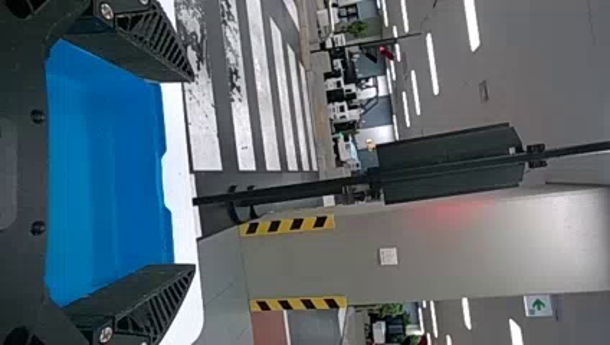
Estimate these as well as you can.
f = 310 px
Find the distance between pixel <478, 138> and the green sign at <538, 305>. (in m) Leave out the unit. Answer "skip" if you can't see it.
2.36

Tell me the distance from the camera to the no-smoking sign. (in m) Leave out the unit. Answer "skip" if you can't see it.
skip

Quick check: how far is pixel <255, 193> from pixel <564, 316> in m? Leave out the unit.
2.95

